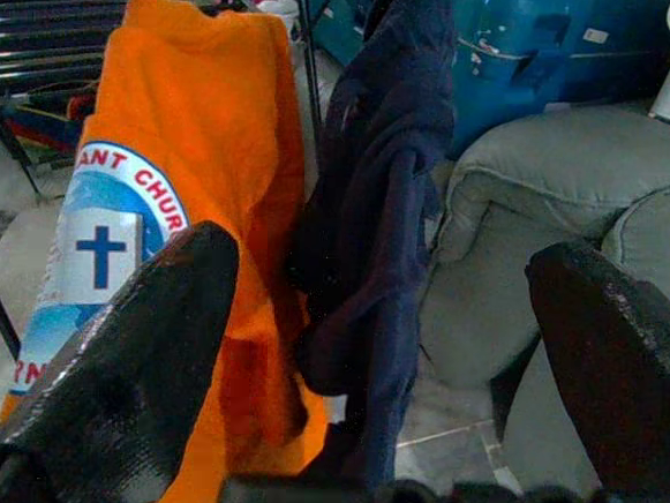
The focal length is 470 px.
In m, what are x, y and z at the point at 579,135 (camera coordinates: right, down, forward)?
(0.293, -0.139, 0.554)

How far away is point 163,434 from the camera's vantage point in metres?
0.071

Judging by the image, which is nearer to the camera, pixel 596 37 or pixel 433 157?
pixel 433 157

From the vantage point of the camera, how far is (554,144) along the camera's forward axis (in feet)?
1.801

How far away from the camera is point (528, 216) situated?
1.863 ft

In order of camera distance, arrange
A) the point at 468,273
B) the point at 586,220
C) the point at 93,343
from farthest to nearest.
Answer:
the point at 468,273 → the point at 586,220 → the point at 93,343

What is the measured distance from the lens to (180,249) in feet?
0.272

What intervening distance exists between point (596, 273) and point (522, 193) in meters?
0.516

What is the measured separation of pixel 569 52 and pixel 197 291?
671 millimetres

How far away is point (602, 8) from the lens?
0.576 meters

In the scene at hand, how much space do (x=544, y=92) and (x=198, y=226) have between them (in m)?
0.648

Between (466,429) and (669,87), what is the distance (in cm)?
63.0

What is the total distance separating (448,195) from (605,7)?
30.1 centimetres

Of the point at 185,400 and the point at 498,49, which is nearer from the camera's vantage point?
the point at 185,400

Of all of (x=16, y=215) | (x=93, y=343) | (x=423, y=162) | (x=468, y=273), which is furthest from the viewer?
(x=16, y=215)

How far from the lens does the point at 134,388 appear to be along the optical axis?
6.2cm

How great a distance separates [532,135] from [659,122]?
16.6 centimetres

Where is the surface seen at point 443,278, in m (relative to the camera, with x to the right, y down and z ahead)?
(0.177, 0.045, 0.760)

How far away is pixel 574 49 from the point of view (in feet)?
1.964

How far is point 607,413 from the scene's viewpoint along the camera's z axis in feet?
0.246

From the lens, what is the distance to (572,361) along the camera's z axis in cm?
8.5

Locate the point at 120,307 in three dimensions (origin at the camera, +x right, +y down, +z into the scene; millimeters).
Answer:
(-30, 8, 67)
